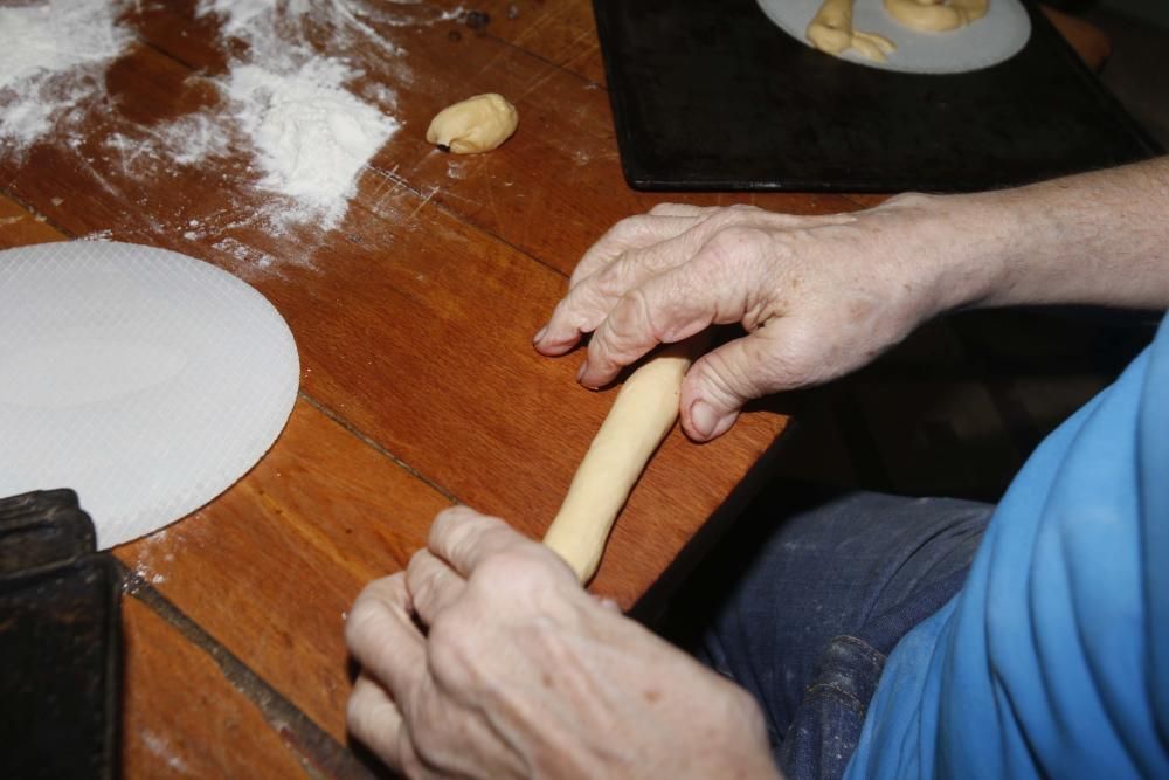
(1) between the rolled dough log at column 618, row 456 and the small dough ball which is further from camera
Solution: the small dough ball
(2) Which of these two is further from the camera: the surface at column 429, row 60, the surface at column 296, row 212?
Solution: the surface at column 429, row 60
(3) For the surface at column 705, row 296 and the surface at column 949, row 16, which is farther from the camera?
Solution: the surface at column 949, row 16
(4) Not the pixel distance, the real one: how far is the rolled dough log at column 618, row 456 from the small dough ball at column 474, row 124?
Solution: around 206 mm
